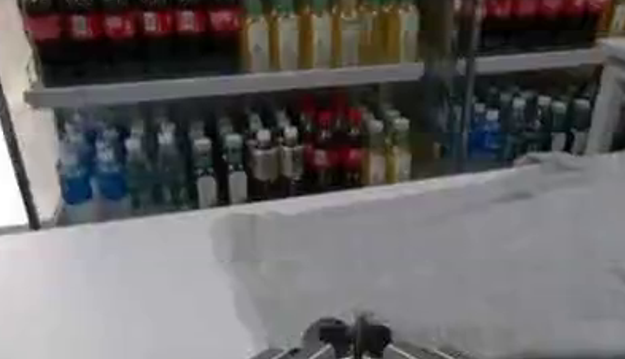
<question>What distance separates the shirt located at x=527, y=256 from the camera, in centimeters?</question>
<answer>40.5 centimeters</answer>
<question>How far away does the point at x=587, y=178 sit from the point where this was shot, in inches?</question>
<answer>20.7 inches</answer>
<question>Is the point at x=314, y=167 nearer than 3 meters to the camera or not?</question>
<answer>yes</answer>
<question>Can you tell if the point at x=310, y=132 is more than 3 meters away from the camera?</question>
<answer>no</answer>
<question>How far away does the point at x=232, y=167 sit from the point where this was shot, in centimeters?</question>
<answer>126.3 centimeters</answer>
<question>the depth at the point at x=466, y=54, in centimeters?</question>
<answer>118.7 centimeters</answer>
